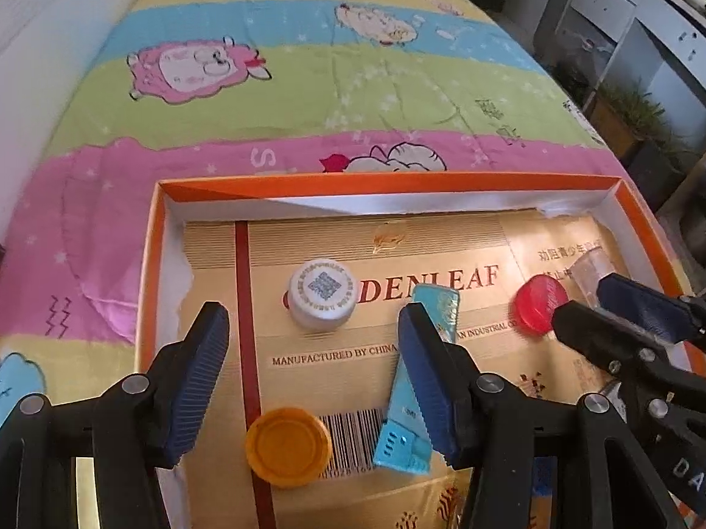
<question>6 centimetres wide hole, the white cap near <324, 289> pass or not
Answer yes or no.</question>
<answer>Yes.</answer>
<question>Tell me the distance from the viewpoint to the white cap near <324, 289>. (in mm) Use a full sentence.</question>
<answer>The distance between the lens and the white cap near <324, 289> is 155 millimetres.</answer>
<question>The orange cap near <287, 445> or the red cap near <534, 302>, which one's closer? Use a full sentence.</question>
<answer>Weighing the red cap near <534, 302> against the orange cap near <287, 445> for camera distance, the nearer is the orange cap.</answer>
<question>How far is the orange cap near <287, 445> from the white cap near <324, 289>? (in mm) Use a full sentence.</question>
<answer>The distance of the orange cap near <287, 445> from the white cap near <324, 289> is about 66 millimetres.</answer>
